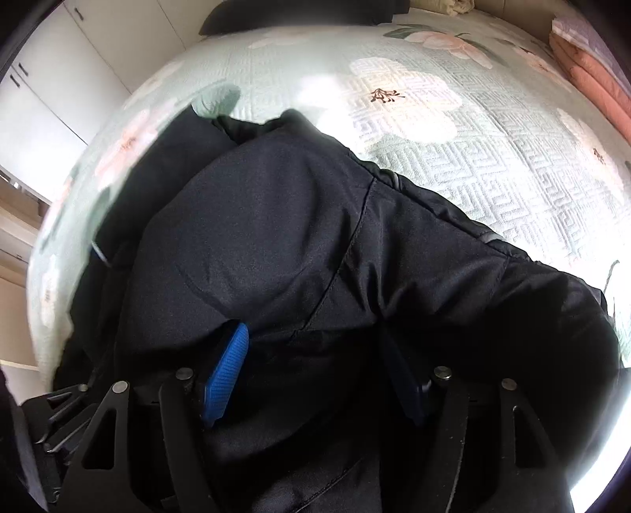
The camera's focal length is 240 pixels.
What's the camera depth reading for the surface at (x=257, y=194), in cm? A rough figure will do. Just the number.

13

Using depth, how far is the surface at (x=444, y=223) from the bed at (x=453, y=129), in cm? A rough figure will do. Just the number.

18

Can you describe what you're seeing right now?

A black garment is bunched up in front of my gripper on a bed with a pale green floral cover, with white cabinets in the background.

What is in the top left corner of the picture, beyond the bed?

White cabinets with dark handles

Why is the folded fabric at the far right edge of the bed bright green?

It isn't green; it's coral pink and lilac.

